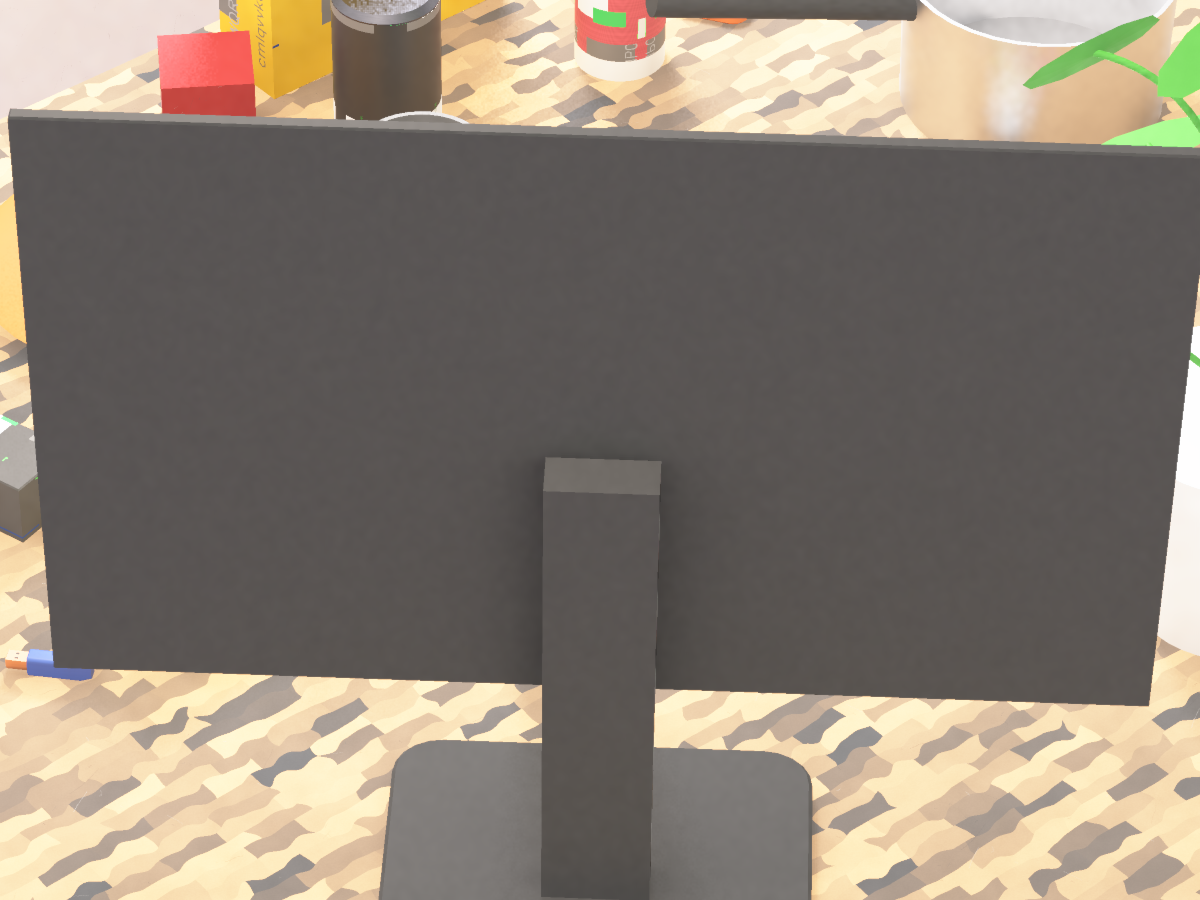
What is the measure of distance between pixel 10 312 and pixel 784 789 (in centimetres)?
59.0

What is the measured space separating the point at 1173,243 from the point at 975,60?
721 mm

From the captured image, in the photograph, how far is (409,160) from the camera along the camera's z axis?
2130 millimetres

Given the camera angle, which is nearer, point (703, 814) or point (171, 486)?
point (171, 486)

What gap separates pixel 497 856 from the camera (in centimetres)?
241.2

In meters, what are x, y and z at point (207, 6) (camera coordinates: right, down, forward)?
(-0.283, -0.320, 3.396)

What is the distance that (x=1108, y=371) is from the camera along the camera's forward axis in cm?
219.2

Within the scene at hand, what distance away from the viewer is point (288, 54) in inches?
115.17

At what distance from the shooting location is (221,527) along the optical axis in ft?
7.46

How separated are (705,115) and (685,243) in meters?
0.79

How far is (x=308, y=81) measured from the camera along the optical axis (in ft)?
9.68

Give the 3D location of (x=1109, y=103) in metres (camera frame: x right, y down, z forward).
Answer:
(0.310, -0.211, 2.867)

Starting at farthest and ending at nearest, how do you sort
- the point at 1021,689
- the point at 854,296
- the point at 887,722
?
the point at 887,722 > the point at 1021,689 > the point at 854,296

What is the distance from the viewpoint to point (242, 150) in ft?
6.99

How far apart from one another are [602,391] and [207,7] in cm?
125.3

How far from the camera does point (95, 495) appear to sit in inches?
89.17

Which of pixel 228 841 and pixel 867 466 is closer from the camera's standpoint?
pixel 867 466

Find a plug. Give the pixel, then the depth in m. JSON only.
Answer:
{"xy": [43, 665], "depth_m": 2.520}
